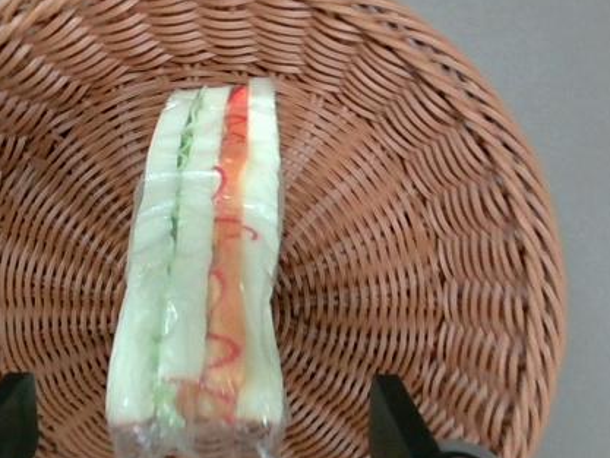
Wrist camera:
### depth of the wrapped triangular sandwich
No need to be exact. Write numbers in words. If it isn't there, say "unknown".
Seventeen centimetres

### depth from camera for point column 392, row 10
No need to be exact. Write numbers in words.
Twenty-one centimetres

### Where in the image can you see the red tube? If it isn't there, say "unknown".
unknown

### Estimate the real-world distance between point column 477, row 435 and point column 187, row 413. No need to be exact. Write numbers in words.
Fifteen centimetres

